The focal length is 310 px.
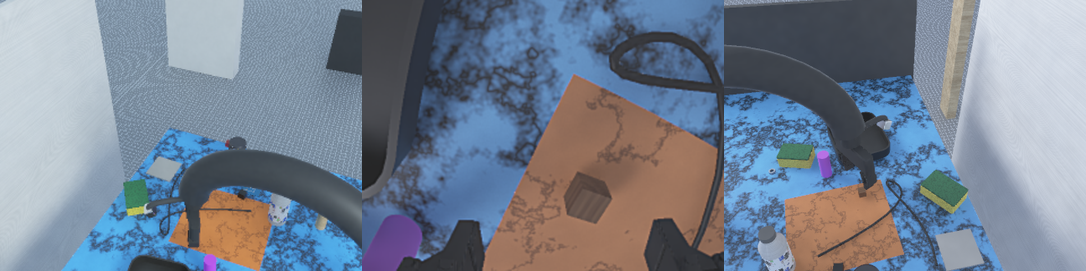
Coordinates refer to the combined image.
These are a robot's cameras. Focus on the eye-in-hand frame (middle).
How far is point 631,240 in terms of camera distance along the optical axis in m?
0.198

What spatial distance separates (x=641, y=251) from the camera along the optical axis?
7.99 inches

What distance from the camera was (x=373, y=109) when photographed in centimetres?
15.0

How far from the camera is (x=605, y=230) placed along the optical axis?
0.193 m

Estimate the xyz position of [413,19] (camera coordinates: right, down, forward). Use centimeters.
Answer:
(-5.1, -4.6, 11.0)

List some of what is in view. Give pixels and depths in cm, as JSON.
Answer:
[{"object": "block", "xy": [586, 198], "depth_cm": 16.0}]

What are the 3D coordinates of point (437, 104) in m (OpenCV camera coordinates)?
(-0.055, -0.017, 0.155)

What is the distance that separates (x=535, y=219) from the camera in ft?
0.609

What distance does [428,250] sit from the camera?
0.193 meters

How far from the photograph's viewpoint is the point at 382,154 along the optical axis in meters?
0.160

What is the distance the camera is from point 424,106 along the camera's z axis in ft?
0.507
